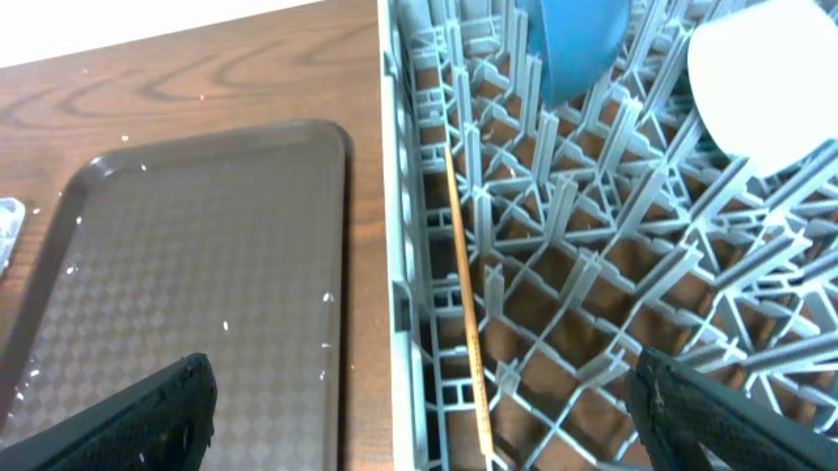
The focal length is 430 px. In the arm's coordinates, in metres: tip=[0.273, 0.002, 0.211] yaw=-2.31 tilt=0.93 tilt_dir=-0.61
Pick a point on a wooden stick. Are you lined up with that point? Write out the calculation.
Wooden stick: pixel (473, 335)
Spot straight below the gripper: (472, 435)
Offset right in the image ≈ 0.006 m
Offset up in the image ≈ 0.062 m
Image right, in the arm's axes = (cos(yaw), sin(yaw)) = (cos(-2.31), sin(-2.31)) = (-0.674, -0.739)
Image up, in the arm's axes = (-sin(yaw), cos(yaw)) = (0.739, -0.674)
Move = offset right × image right + offset up × image up = 0.006 × (-0.674, -0.739) + 0.062 × (0.739, -0.674) = (0.042, -0.046) m
Goal = tip + move = (0.273, 0.002) + (0.042, -0.046) = (0.315, -0.044) m
Distance to move = √(0.042² + (-0.046)²) = 0.062 m
Lined up (within 0.02 m)? 0.062 ≥ 0.02, so no
